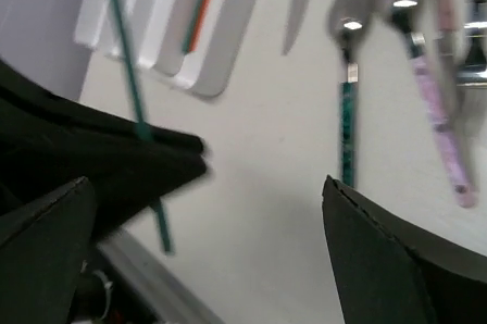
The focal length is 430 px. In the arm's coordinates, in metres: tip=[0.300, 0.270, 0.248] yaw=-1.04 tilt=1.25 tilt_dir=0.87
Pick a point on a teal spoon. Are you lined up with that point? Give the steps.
Teal spoon: pixel (350, 13)
Going straight down, the gripper lands at: (441, 213)
Gap right in the picture ≈ -0.055 m
Gap up in the picture ≈ 0.175 m
Picture right, in the arm's axes = (cos(yaw), sin(yaw)) = (cos(-1.04), sin(-1.04)) = (0.506, -0.862)
Picture up, in the arm's axes = (-sin(yaw), cos(yaw)) = (0.862, 0.506)
Move = gap right · picture right + gap up · picture up = -0.055 · (0.506, -0.862) + 0.175 · (0.862, 0.506) = (0.123, 0.136) m
Goal = tip + move = (0.300, 0.270) + (0.123, 0.136) = (0.423, 0.406) m
Distance to move = √(0.123² + 0.136²) = 0.183 m
Lined up (within 0.02 m)? 0.183 ≥ 0.02, so no
